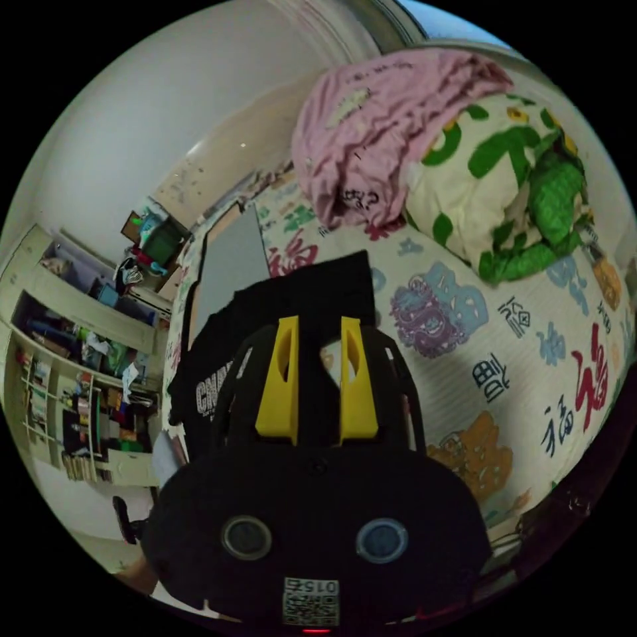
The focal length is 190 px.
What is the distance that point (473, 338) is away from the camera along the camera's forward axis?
1.188 feet

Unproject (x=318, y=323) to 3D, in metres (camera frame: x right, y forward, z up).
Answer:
(-0.002, 0.576, 0.020)

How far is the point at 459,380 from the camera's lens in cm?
35.0

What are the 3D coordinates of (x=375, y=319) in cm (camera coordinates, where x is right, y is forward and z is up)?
(15.6, 50.2, 2.9)

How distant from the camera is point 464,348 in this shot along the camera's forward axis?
1.202 ft

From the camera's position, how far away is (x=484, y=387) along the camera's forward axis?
1.032ft

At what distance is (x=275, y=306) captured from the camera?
2.278 ft

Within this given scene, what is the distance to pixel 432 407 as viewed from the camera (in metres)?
0.360

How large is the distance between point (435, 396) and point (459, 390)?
0.192 feet

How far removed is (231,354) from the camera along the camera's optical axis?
28.86 inches

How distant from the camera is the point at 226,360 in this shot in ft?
2.418

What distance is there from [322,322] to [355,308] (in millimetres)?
107

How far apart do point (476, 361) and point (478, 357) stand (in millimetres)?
13

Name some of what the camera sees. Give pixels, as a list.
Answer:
- patterned bedspread [505, 371]
- green-patterned quilt [511, 192]
- pink garment [371, 127]
